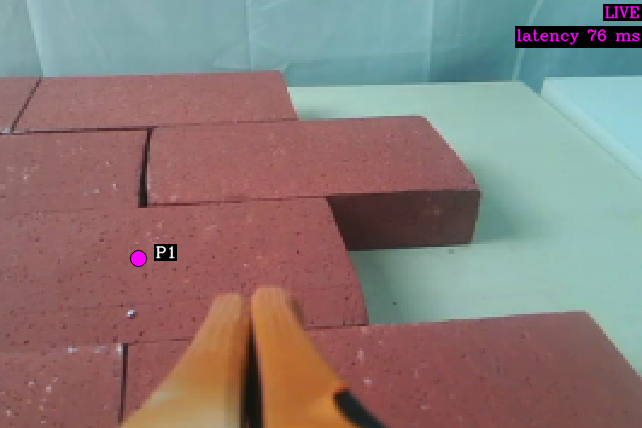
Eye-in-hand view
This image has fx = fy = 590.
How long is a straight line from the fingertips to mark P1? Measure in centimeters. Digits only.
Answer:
24.0
